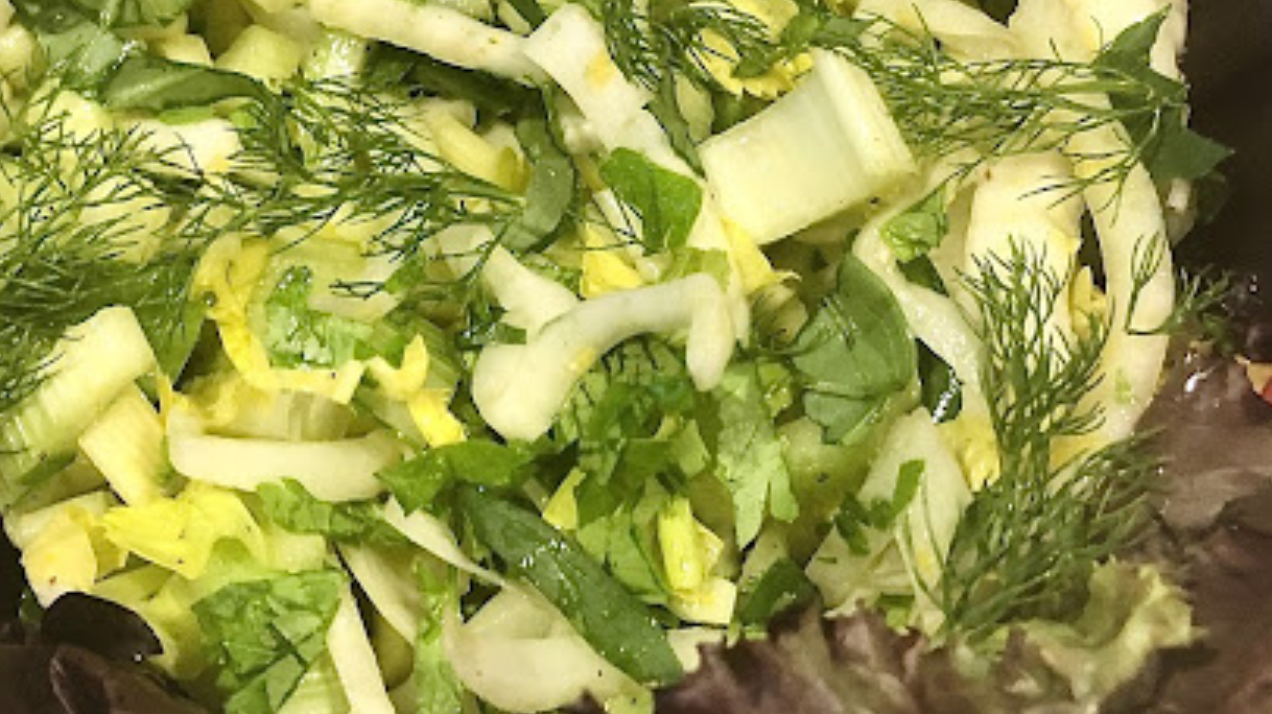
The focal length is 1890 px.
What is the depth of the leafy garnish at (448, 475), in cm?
28.4
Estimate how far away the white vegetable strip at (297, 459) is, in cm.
28.8
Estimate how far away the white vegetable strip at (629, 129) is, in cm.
29.9
